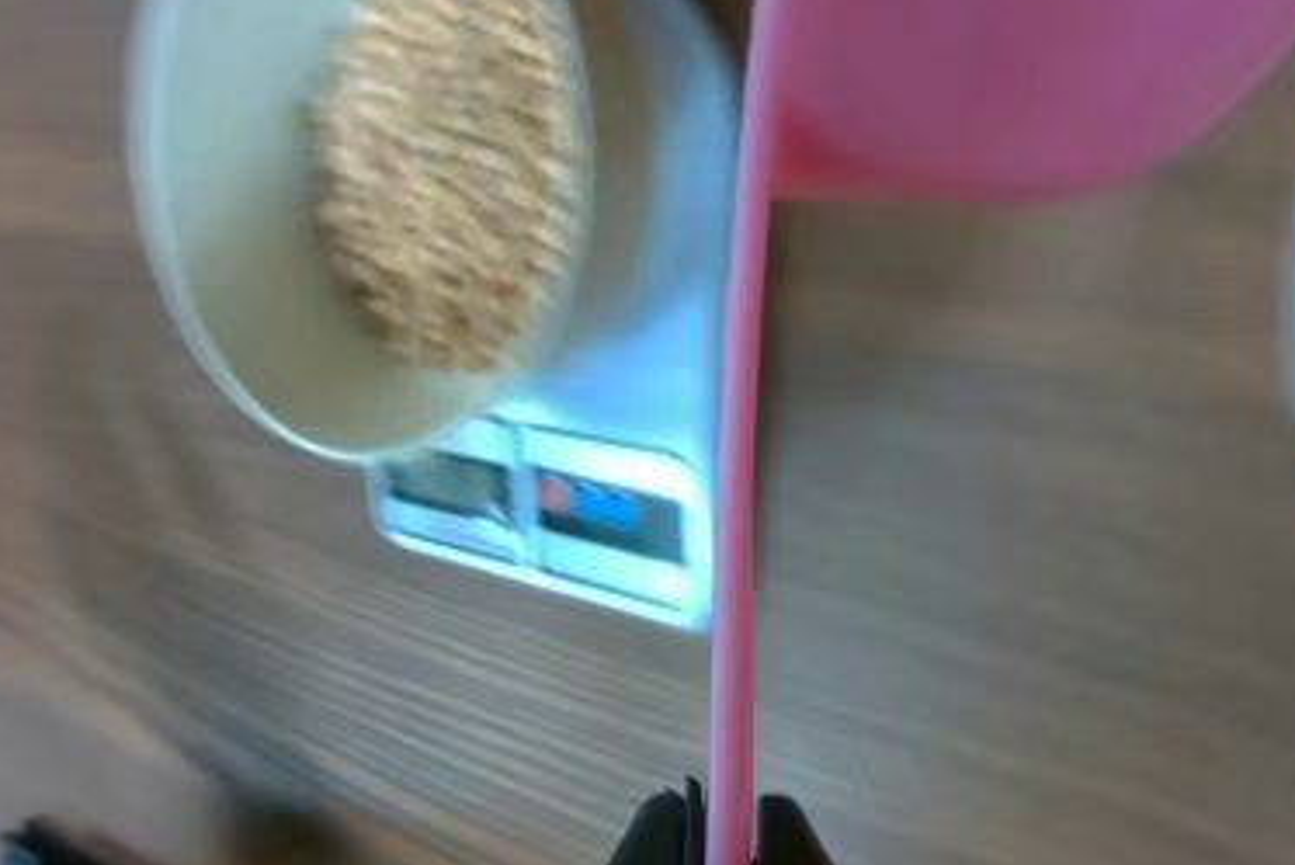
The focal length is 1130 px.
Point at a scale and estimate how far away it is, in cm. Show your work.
Position in the image: (553, 495)
Opposite edges: (528, 580), (694, 6)
Apparent size = √((694 - 528)² + (580 - 6)²) = 598 px
Actual size ≈ 20.0 cm
Depth = focal length · actual size / apparent size = 1130 · 20.0 / 598 = 37.8 cm
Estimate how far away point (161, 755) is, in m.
0.58
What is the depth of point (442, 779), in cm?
46.8
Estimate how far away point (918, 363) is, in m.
0.33
